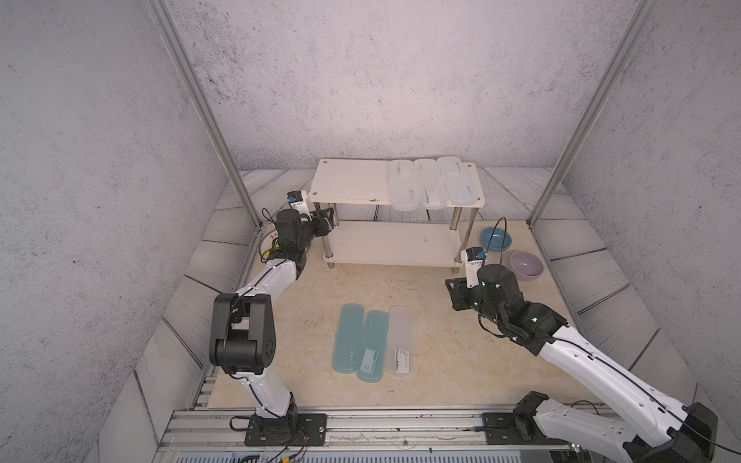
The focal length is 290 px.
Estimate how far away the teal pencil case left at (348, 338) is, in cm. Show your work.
Physical span ~ 22.1 cm
Opposite edges: (344, 373), (353, 303)
Apparent span = sqrt((353 - 344)**2 + (373 - 303)**2) = 71 px
Distance from the camera = focal length * physical span / apparent span = 290 * 22.1 / 71 = 90.3 cm
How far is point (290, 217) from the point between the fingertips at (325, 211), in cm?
21.0
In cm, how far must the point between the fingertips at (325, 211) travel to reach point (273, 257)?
27.4
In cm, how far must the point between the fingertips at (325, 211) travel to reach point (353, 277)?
27.8
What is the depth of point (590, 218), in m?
0.946
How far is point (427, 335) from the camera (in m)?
0.916
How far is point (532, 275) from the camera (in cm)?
100.9
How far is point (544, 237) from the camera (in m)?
1.239
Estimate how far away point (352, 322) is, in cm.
95.0
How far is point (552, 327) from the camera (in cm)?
51.0
